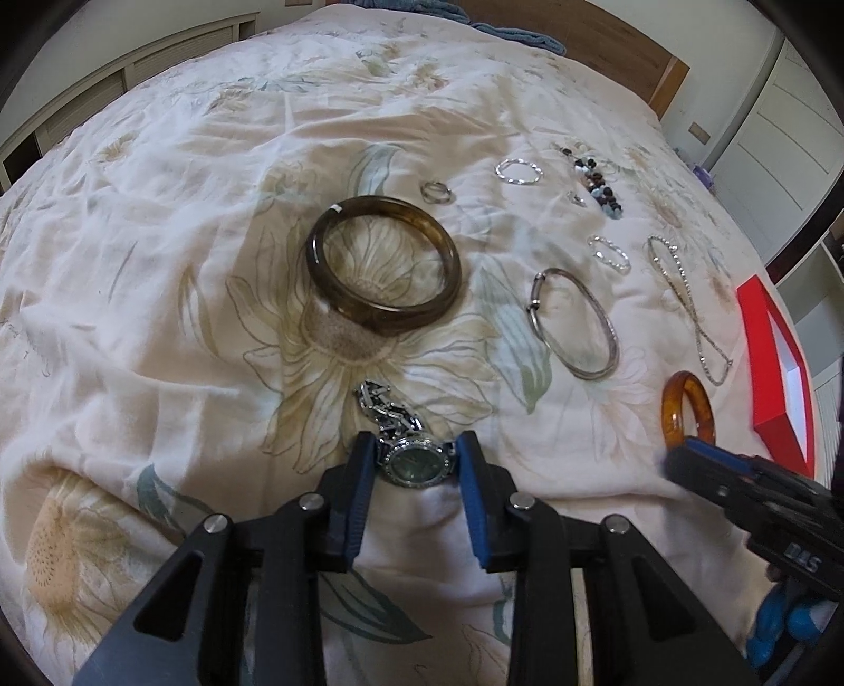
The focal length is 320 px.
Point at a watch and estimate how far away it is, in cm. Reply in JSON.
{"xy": [411, 458], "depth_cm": 11.0}
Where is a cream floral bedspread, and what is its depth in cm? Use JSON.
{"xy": [180, 374], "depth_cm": 8.7}
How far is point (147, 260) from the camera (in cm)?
10.0
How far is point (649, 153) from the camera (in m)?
0.462
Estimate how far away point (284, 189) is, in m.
0.131
